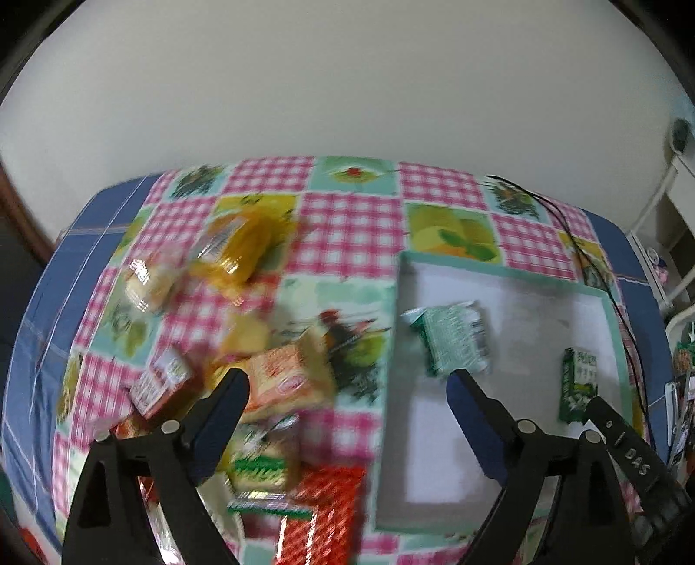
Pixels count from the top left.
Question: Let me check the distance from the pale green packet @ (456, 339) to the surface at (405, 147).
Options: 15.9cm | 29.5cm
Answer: 29.5cm

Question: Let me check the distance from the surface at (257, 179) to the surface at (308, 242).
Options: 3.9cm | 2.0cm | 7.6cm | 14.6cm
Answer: 14.6cm

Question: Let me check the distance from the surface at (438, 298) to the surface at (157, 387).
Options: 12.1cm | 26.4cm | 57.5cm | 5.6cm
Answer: 26.4cm

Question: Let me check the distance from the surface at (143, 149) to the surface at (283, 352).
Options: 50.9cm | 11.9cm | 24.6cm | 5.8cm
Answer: 50.9cm

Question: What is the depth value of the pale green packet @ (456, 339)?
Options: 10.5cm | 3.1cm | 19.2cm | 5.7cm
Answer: 19.2cm

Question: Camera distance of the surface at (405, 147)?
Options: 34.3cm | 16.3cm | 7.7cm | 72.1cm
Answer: 34.3cm

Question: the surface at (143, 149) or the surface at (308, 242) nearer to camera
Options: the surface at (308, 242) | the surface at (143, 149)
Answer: the surface at (308, 242)

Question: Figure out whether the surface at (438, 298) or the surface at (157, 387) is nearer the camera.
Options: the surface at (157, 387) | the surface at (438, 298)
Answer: the surface at (157, 387)

